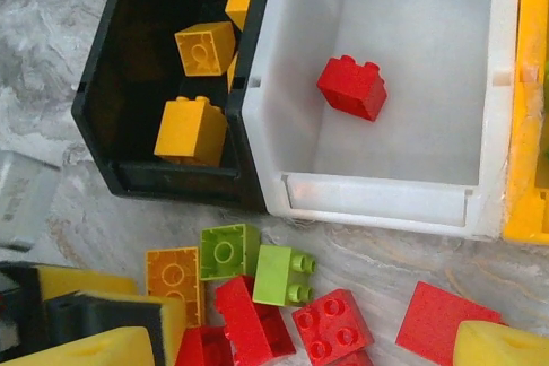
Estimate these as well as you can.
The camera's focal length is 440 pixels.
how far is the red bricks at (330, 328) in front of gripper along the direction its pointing 0.11 m
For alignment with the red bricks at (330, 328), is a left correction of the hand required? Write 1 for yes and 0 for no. 0
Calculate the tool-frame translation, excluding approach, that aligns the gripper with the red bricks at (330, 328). 0.02 m to the right and 0.10 m down
